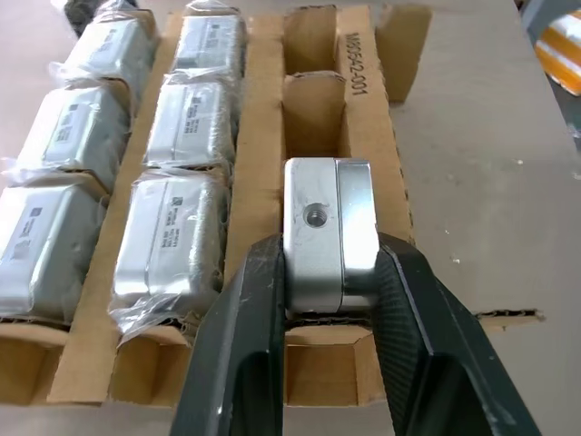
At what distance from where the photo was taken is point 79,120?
5.02 inches

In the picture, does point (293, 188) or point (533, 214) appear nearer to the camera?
point (293, 188)

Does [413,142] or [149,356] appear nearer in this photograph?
[149,356]

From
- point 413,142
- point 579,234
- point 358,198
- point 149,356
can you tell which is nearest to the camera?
point 358,198

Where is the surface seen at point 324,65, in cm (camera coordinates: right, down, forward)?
(1.7, -7.4, 17.1)

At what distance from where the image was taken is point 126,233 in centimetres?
10.4

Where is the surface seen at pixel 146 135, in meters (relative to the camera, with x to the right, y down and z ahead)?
(-0.054, -0.032, 0.137)

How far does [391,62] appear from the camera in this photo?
0.560 feet

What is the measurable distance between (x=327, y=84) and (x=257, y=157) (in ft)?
0.130

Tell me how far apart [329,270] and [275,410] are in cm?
3.1

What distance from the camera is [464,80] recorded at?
0.194 meters

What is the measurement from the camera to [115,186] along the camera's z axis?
128 millimetres

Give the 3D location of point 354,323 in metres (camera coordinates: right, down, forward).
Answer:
(0.016, 0.026, 0.090)

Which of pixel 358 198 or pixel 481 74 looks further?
pixel 481 74

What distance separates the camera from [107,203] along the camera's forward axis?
0.409ft

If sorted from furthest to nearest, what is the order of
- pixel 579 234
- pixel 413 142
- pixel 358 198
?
pixel 413 142
pixel 579 234
pixel 358 198

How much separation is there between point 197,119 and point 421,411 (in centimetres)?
10.7

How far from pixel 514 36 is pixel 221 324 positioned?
244 mm

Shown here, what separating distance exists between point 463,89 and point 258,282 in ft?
0.569

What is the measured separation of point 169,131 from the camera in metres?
0.122

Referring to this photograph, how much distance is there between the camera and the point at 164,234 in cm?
10.2

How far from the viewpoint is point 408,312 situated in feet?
0.212

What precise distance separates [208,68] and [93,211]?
67 mm
